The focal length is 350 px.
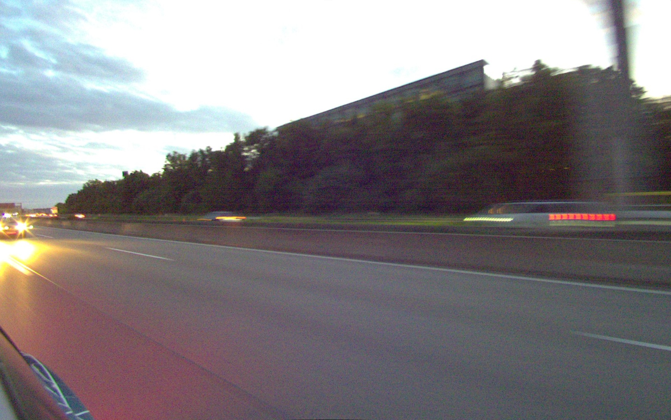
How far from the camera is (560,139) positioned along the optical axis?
30.4 meters

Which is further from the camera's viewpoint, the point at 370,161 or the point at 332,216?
the point at 370,161

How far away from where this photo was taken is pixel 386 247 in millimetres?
10839

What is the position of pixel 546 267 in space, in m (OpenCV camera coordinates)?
(4.95, 1.31, 7.97)

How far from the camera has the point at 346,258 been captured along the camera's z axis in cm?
1140

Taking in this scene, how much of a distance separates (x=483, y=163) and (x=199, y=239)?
91.8 feet

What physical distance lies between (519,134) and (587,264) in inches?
1264

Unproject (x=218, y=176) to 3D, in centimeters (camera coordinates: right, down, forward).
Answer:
(-2026, -576, 6328)

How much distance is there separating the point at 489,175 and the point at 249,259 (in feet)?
101

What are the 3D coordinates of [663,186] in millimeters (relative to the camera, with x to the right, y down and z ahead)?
(26137, -1702, 27386)

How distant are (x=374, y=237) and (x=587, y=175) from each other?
2888 cm

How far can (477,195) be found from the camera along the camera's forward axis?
1344 inches

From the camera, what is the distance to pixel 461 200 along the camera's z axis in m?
33.7

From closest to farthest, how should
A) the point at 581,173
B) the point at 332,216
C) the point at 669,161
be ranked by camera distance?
the point at 669,161 → the point at 581,173 → the point at 332,216

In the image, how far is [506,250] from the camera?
859cm

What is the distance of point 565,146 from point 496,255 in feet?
97.4

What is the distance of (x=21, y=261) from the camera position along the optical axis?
1160cm

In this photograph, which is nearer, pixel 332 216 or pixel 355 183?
pixel 332 216

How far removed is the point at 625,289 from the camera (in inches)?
251

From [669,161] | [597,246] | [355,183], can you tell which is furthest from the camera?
[355,183]

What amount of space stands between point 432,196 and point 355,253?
27.1 metres

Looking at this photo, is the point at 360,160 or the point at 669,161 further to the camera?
the point at 360,160

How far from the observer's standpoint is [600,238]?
744 centimetres
